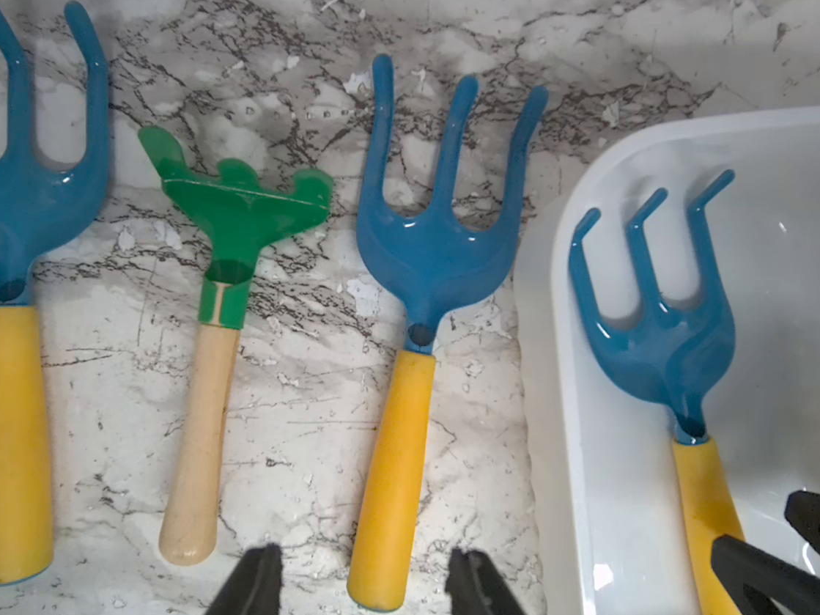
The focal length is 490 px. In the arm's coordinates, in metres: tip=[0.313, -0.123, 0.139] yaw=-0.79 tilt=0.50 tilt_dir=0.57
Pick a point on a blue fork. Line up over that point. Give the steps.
Blue fork: pixel (6, 210)
Going straight down, the gripper lands at: (328, 417)
Gap right in the picture ≈ -0.133 m
Gap up in the picture ≈ 0.085 m
Picture right, in the arm's axes = (cos(yaw), sin(yaw)) = (cos(-0.79), sin(-0.79)) = (0.704, -0.710)
Picture up, in the arm's axes = (-sin(yaw), cos(yaw)) = (0.710, 0.704)
Move = gap right × picture right + gap up × picture up = -0.133 × (0.704, -0.710) + 0.085 × (0.710, 0.704) = (-0.033, 0.154) m
Goal = tip + move = (0.313, -0.123) + (-0.033, 0.154) = (0.280, 0.031) m
Length of the move = √((-0.033)² + 0.154²) = 0.157 m
Lined up already (within 0.02 m)? 0.157 ≥ 0.02, so no
